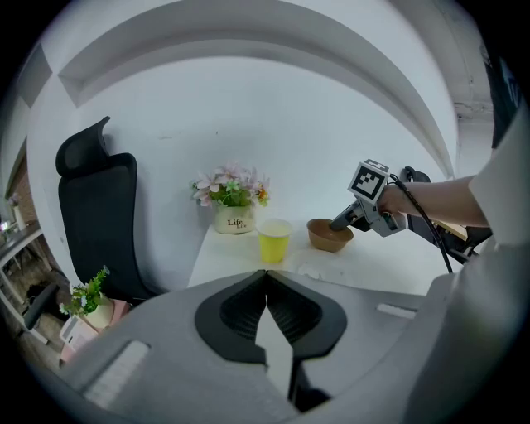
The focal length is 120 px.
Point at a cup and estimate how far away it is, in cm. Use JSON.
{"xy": [274, 241], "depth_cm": 22.2}
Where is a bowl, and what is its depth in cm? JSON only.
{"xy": [329, 235], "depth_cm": 31.8}
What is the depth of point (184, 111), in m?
0.290
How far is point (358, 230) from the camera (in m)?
0.372
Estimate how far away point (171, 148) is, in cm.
32.4
